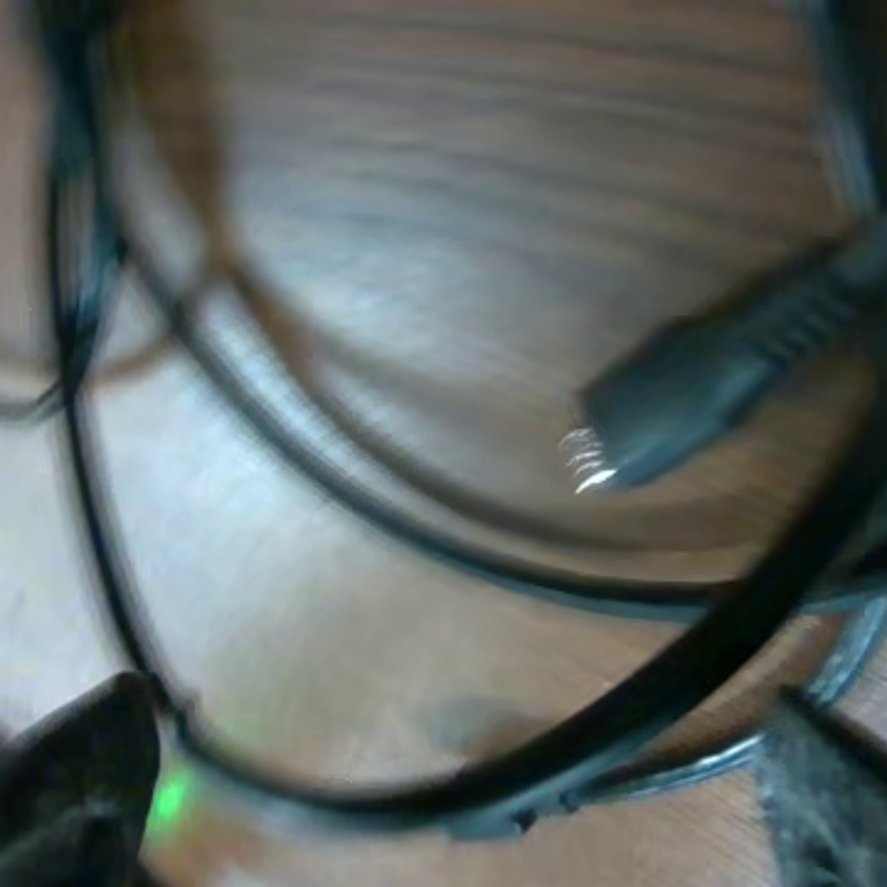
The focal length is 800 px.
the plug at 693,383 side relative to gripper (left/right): right
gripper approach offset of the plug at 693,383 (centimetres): 3
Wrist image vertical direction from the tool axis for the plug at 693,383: up
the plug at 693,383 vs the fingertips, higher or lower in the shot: higher
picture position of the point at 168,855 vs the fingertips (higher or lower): lower
